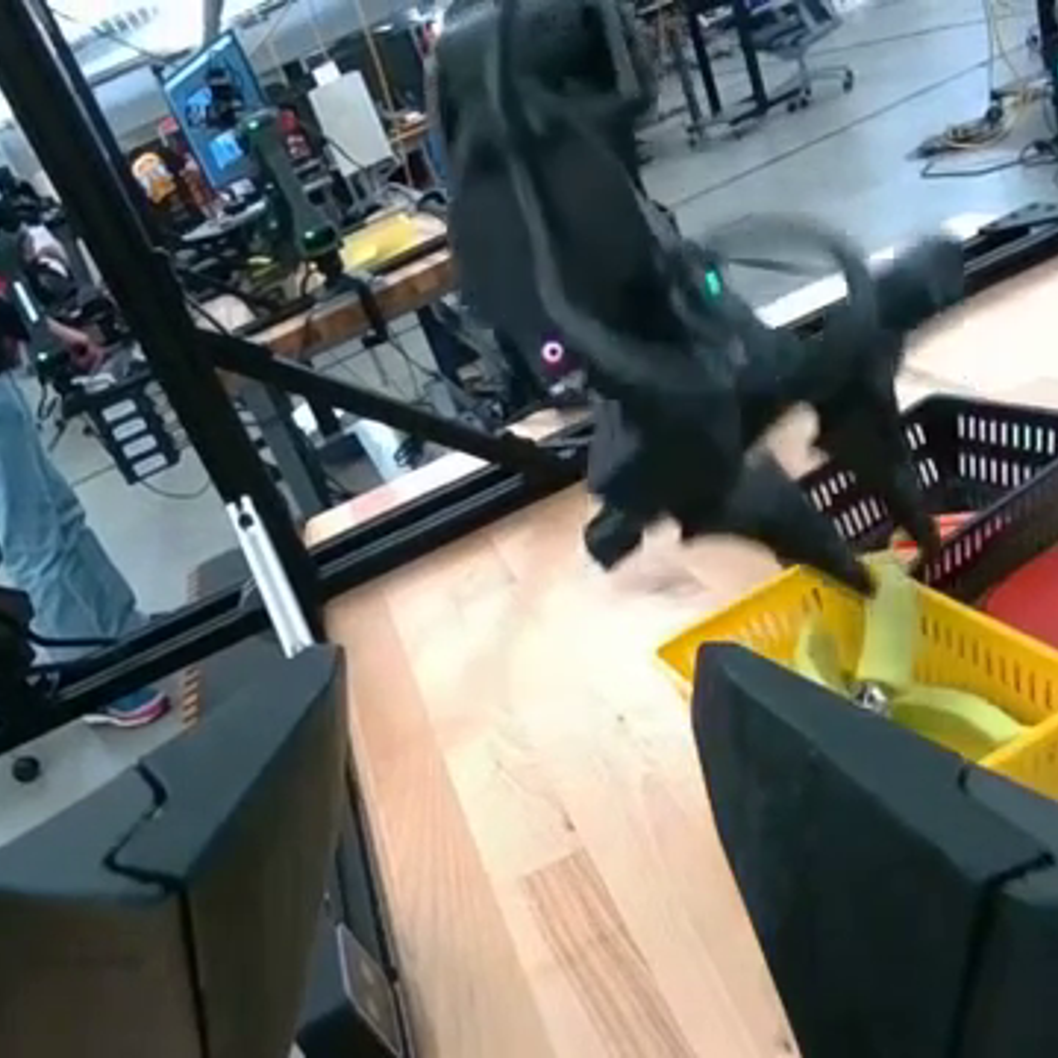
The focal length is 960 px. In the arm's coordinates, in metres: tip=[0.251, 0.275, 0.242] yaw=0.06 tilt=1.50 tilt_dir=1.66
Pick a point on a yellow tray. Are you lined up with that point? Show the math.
Yellow tray: at (980, 659)
Spot straight below the gripper: below the picture
Gap right in the picture ≈ 0.123 m
Gap up in the picture ≈ 0.222 m
Picture right, in the arm's axes = (cos(yaw), sin(yaw)) = (cos(0.06), sin(0.06)) = (0.998, 0.060)
Picture up, in the arm's axes = (-sin(yaw), cos(yaw)) = (-0.060, 0.998)
Move = gap right × picture right + gap up × picture up = 0.123 × (0.998, 0.060) + 0.222 × (-0.060, 0.998) = (0.109, 0.229) m
Target = tip + move = (0.251, 0.275) + (0.109, 0.229) = (0.360, 0.504) m
Distance to move = √(0.109² + 0.229²) = 0.254 m
Lined up (within 0.02 m)? 0.254 ≥ 0.02, so no
